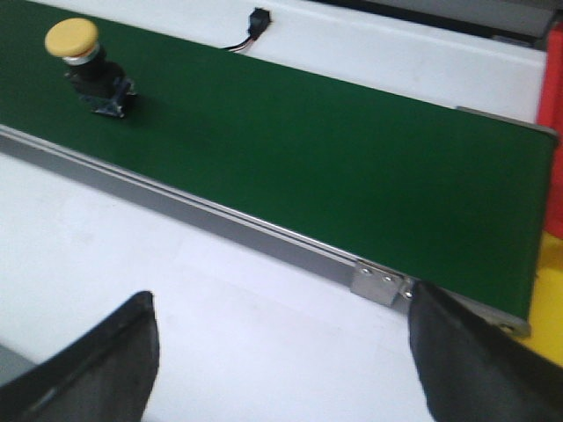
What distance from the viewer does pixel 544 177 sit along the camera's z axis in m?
0.316

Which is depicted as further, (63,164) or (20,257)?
(63,164)

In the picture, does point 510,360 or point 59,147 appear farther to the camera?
point 59,147

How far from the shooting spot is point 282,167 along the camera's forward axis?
13.26 inches

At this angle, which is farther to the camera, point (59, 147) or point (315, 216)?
point (59, 147)

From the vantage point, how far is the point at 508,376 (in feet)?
0.234

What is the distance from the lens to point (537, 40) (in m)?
0.469

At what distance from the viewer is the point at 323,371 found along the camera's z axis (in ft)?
1.079

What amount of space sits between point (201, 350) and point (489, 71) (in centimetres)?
39.5

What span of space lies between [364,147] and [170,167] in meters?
0.155

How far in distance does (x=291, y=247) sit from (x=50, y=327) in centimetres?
21.2

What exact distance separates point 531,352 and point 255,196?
25.7 cm

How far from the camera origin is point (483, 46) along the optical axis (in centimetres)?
47.5

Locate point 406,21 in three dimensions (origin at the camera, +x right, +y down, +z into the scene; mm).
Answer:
(149, -209, 508)

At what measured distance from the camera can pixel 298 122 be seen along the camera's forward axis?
1.170ft

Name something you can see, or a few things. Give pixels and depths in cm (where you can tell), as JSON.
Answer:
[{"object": "yellow strip", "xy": [551, 307], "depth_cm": 33.7}, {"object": "red strip", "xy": [554, 79], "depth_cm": 40.4}, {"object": "cable", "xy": [257, 18]}]

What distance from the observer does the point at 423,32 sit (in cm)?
49.2

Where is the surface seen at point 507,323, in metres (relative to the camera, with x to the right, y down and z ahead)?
(0.143, 0.077, 0.274)
